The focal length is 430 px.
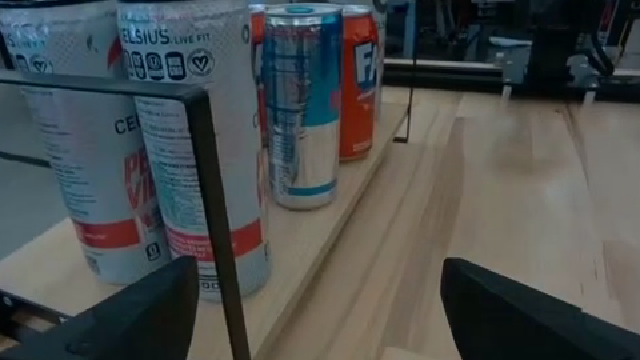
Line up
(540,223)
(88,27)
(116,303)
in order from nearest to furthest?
(116,303), (88,27), (540,223)

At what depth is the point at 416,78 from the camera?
2.379 ft

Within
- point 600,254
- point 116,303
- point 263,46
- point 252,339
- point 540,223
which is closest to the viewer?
point 116,303

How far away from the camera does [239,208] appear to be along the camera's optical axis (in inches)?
8.25

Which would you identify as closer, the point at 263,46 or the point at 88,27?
the point at 88,27

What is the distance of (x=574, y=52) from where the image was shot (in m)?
0.650

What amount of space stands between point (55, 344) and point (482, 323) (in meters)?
0.080

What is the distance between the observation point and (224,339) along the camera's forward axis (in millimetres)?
210

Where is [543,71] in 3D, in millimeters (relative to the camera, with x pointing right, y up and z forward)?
(327, 159, 665)

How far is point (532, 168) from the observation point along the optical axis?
0.466 m

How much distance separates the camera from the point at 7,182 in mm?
2266

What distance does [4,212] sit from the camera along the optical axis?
1.981m

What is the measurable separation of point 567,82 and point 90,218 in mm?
672

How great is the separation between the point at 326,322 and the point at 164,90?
0.198 metres

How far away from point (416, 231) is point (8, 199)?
94.49 inches

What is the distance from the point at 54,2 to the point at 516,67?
0.690 m

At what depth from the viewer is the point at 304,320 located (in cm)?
27.9

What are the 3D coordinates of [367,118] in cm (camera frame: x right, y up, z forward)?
(3.9, 5.2, 37.4)

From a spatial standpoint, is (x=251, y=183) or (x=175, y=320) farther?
(x=251, y=183)

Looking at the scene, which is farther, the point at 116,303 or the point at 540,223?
the point at 540,223

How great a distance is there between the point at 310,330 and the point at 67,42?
0.207 meters

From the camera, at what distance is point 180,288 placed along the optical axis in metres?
0.084

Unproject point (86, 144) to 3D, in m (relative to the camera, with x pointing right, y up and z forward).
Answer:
(-0.111, 0.017, 0.199)
